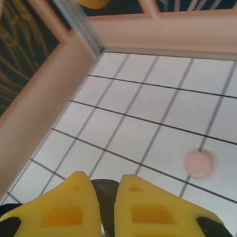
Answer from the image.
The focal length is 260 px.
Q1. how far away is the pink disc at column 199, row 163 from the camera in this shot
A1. Approximately 45.6 centimetres.

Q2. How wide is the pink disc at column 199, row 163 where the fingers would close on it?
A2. Somewhere near 5.2 centimetres.

